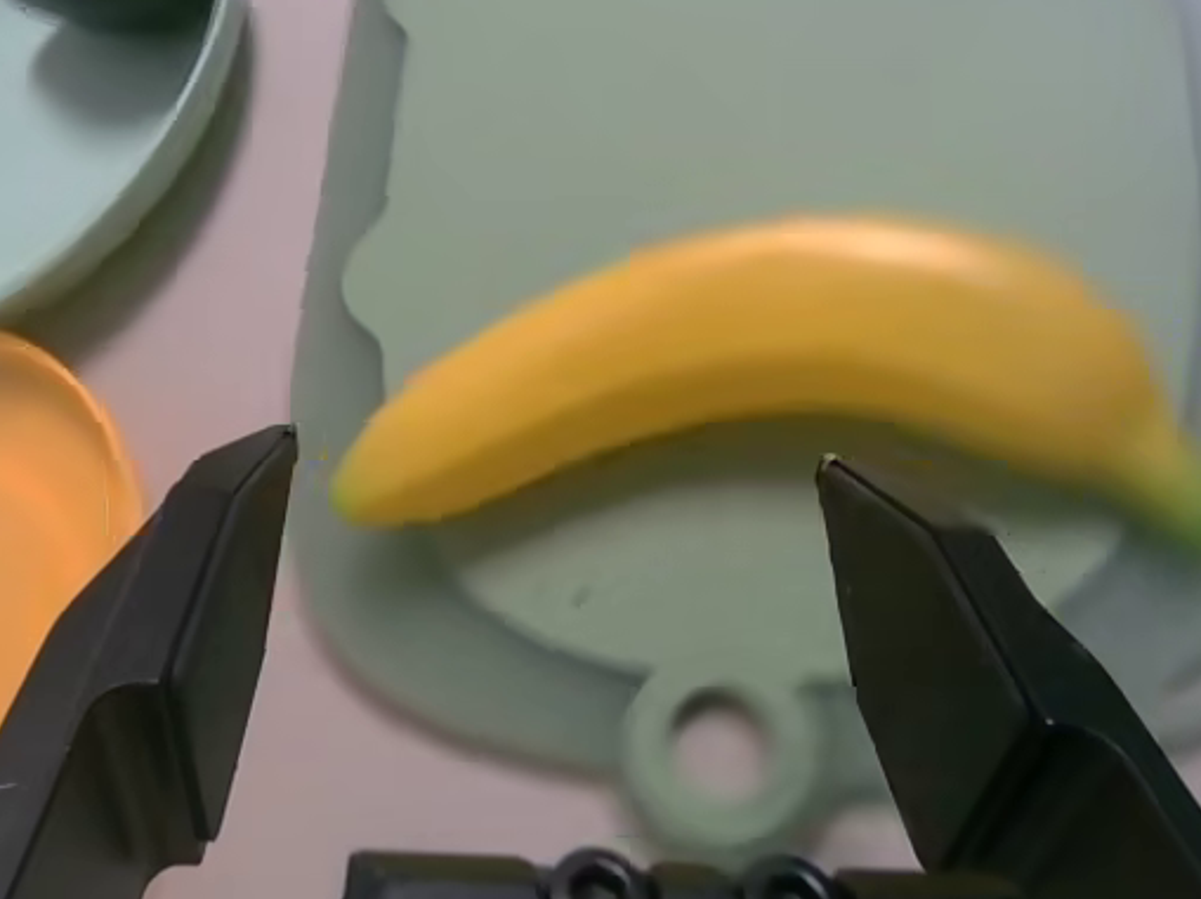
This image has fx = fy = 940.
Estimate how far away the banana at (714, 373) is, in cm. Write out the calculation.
Actual size ~ 13.0 cm
Endpoints: (428, 367), (1157, 384)
Apparent size = sqrt((1157 - 428)**2 + (384 - 367)**2) = 729 px
Depth = focal length * actual size / apparent size = 940 * 13.0 / 729 = 16.8 cm
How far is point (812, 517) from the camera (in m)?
0.18
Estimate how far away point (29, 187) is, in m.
0.32
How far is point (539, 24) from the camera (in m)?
0.26
